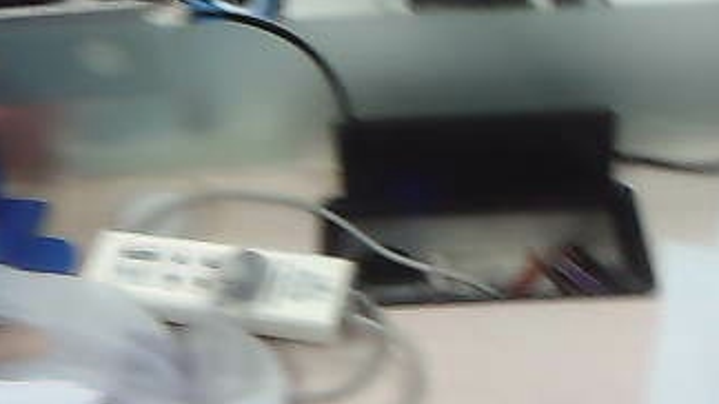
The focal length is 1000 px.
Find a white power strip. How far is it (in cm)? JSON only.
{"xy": [282, 296], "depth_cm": 72.2}
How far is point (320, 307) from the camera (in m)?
0.714
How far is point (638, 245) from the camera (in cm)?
79.8
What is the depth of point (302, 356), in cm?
73.3
